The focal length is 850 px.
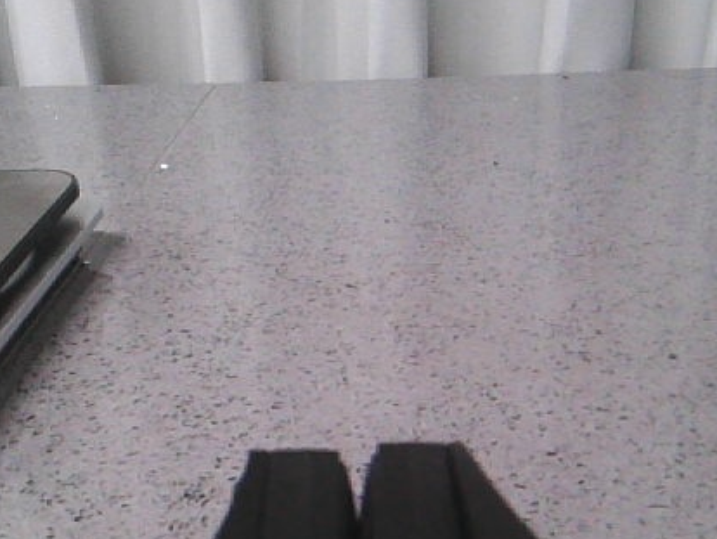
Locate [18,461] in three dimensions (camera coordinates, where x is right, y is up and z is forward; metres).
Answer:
(-0.103, -0.058, 0.257)

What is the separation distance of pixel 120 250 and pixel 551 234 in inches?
7.86

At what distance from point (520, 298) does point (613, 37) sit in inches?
15.99

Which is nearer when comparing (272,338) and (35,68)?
(272,338)

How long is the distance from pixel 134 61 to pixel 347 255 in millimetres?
415

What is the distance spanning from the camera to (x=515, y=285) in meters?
0.353

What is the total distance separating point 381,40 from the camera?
67.5cm

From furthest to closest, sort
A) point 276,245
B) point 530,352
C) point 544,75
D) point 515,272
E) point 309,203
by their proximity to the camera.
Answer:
point 544,75, point 309,203, point 276,245, point 515,272, point 530,352

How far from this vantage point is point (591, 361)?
299 mm

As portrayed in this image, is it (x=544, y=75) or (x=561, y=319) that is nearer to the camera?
(x=561, y=319)

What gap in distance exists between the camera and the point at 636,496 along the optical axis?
238mm

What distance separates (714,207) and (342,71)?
362mm

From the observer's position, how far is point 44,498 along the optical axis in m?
0.242

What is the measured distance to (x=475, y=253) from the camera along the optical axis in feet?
1.252

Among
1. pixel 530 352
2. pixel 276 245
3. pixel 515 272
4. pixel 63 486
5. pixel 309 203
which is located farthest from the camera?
pixel 309 203

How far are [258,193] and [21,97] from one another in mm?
297

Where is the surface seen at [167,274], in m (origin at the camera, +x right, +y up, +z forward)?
(-0.084, -0.002, 0.370)

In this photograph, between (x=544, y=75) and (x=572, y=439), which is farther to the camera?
(x=544, y=75)

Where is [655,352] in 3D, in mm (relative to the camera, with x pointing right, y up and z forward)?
(104, -29, 304)

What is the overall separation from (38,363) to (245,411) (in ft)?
0.280

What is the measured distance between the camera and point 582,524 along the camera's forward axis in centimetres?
22.9

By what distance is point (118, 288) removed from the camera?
1.178ft

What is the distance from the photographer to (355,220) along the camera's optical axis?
1.371ft
